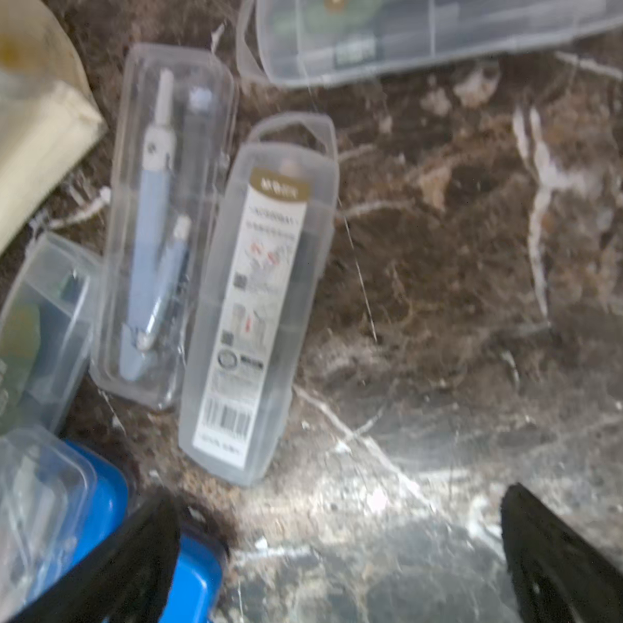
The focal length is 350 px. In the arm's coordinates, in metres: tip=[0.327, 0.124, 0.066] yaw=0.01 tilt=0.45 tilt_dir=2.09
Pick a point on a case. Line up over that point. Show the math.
Case: pixel (179, 92)
Where the gripper would land: (370, 427)
Offset right in the picture: about -0.079 m
Offset up in the picture: about 0.129 m
Picture right, in the arm's axes = (cos(yaw), sin(yaw)) = (cos(0.01), sin(0.01)) = (1.000, 0.010)
Picture up, in the arm's axes = (-sin(yaw), cos(yaw)) = (-0.010, 1.000)
Move = offset right * picture right + offset up * picture up = -0.079 * (1.000, 0.010) + 0.129 * (-0.010, 1.000) = (-0.080, 0.128) m
Target = tip + move = (0.327, 0.124) + (-0.080, 0.128) = (0.247, 0.252) m
Distance to move = sqrt((-0.080)^2 + 0.128^2) = 0.151 m
Lined up before moving (within 0.02 m)? 0.151 >= 0.02, so no
